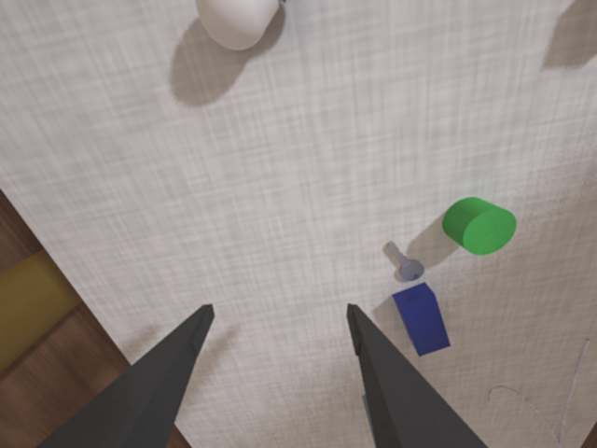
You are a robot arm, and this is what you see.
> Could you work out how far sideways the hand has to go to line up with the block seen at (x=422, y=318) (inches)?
right: 4.6
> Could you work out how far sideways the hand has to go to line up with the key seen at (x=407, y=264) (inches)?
right: 3.9
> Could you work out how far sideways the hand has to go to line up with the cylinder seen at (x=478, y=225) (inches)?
right: 5.2
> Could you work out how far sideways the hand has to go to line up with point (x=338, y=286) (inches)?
right: 1.7
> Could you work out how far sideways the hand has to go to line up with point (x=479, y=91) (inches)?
right: 4.9
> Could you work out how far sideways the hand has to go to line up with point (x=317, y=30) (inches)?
right: 0.8
